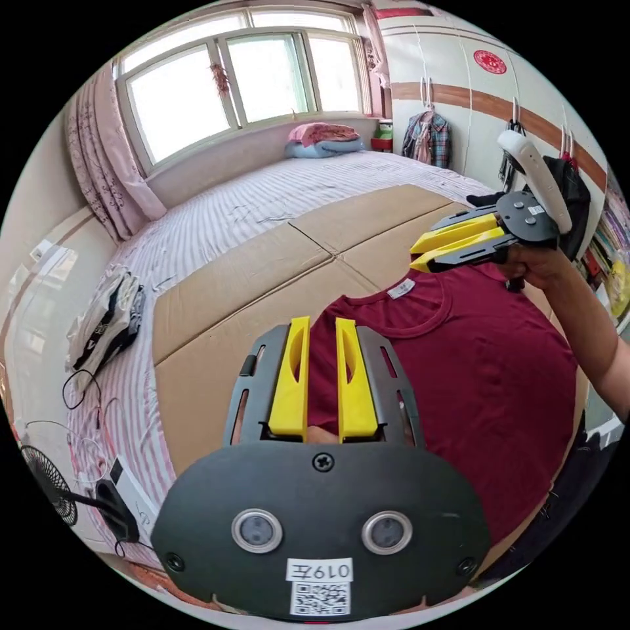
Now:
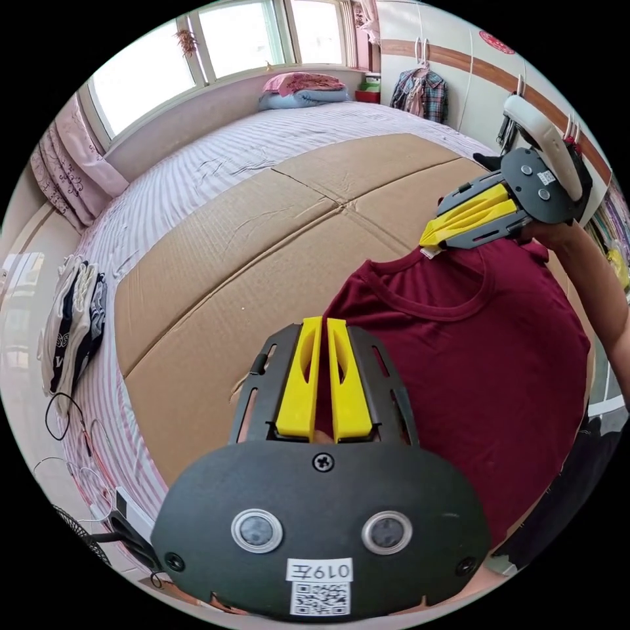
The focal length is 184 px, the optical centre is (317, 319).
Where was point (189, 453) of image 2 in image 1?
[197, 420]
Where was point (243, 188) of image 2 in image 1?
[265, 238]
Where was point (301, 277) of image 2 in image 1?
[297, 306]
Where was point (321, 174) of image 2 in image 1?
[324, 230]
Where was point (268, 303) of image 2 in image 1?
[273, 321]
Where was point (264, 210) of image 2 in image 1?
[279, 257]
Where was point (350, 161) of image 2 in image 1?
[348, 218]
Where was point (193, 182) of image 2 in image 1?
[226, 224]
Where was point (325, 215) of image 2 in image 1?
[322, 263]
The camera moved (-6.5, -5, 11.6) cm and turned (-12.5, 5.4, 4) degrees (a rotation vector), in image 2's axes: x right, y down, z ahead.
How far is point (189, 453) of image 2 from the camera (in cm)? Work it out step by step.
In image 1: (197, 420)
Lens distortion: too large to triangulate
Estimated depth ≈ 19.9 cm
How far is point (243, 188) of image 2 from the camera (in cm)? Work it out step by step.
In image 1: (265, 238)
Lens distortion: too large to triangulate
Estimated depth ≈ 40.6 cm
